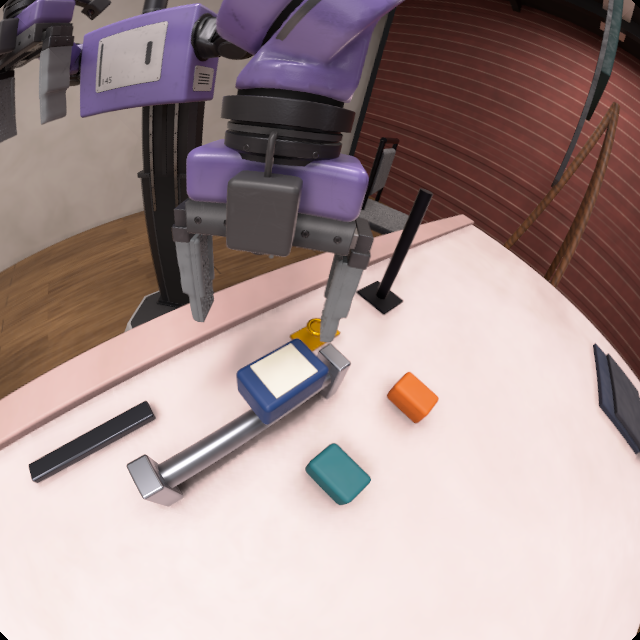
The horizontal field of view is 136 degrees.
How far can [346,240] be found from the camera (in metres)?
0.141

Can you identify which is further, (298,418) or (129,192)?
(129,192)

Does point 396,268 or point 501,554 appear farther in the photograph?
point 396,268

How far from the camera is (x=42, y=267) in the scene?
1305 mm

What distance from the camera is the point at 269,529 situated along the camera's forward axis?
210mm

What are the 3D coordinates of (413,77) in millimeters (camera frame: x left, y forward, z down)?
(-1104, 2124, -2865)

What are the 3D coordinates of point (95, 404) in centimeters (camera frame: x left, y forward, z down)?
(28.2, 24.4, 10.6)

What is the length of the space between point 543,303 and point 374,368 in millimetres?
781

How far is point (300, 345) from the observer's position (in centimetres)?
24.1

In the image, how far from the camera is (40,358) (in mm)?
891

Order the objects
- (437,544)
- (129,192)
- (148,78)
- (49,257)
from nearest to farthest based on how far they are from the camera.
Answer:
(437,544) < (148,78) < (49,257) < (129,192)

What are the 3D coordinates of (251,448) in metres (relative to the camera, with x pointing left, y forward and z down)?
(0.076, 0.269, 0.142)

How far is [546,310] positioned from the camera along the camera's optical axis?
0.680 metres

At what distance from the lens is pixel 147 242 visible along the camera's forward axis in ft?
5.700

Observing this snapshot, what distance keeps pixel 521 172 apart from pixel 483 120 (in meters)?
0.680

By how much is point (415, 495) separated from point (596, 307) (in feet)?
10.434

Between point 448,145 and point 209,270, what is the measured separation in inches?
127.72

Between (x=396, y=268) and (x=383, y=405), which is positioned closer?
(x=383, y=405)

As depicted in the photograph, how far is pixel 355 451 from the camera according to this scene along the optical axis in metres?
0.290

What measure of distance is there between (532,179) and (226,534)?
3206 mm

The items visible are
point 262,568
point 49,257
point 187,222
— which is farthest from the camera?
point 49,257

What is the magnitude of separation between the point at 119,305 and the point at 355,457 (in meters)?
1.597

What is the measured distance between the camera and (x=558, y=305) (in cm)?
74.8
